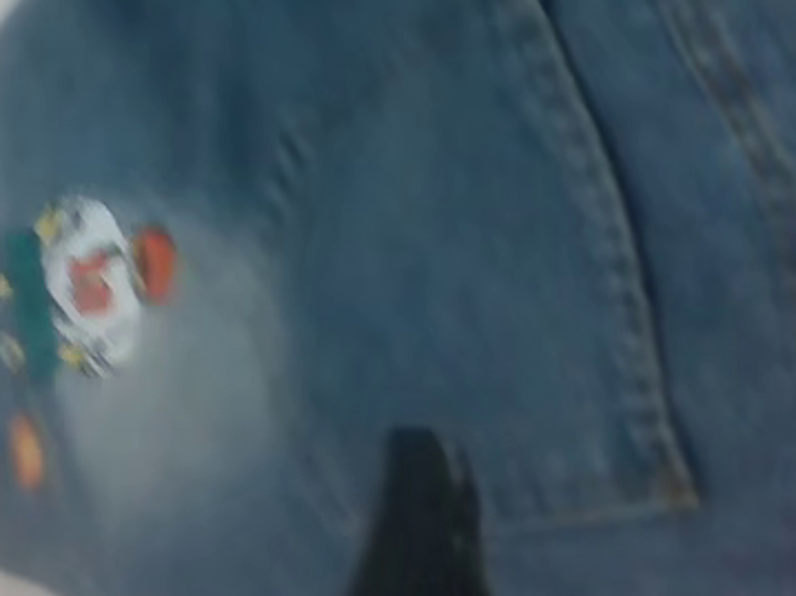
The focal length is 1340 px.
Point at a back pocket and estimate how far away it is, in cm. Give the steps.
Position in the image: (462, 289)
Opposite edges: (394, 53), (503, 528)
Apparent size = √((503 − 394)² + (528 − 53)²) = 487 px
Actual size ≈ 10.7 cm
Distance from the camera = focal length × actual size ÷ apparent size = 1340 × 10.7 ÷ 487 = 29.4 cm
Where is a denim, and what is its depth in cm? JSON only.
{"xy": [517, 1], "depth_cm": 27.2}
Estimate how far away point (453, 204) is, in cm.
29.4
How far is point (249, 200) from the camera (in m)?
0.362
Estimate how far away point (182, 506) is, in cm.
41.3
